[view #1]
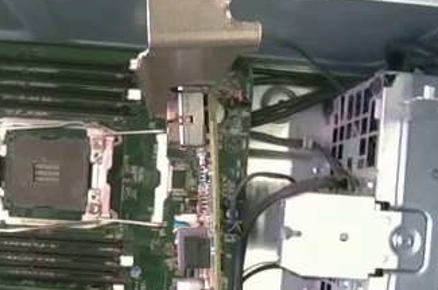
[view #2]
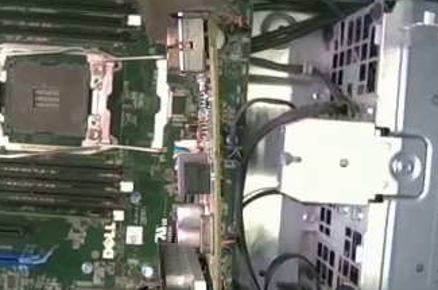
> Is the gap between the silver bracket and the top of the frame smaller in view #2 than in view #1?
yes
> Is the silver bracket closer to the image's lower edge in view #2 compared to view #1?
no
